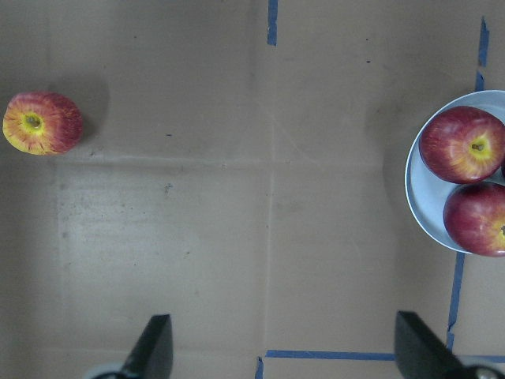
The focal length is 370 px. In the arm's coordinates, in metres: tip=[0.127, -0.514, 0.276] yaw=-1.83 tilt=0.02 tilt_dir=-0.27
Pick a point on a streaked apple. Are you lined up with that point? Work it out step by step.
Streaked apple: pixel (43, 121)
Going straight down, the gripper lands at: (266, 220)
Offset right in the picture ≈ -0.221 m
Offset up in the picture ≈ 0.115 m
Picture right, in the arm's axes = (cos(yaw), sin(yaw)) = (cos(-1.83), sin(-1.83)) = (-0.256, -0.967)
Picture up, in the arm's axes = (-sin(yaw), cos(yaw)) = (0.967, -0.256)
Move = offset right * picture right + offset up * picture up = -0.221 * (-0.256, -0.967) + 0.115 * (0.967, -0.256) = (0.168, 0.184) m
Target = tip + move = (0.127, -0.514) + (0.168, 0.184) = (0.295, -0.330) m
Length of the move = sqrt(0.168^2 + 0.184^2) = 0.249 m
Lined up (within 0.02 m)? 0.249 >= 0.02, so no
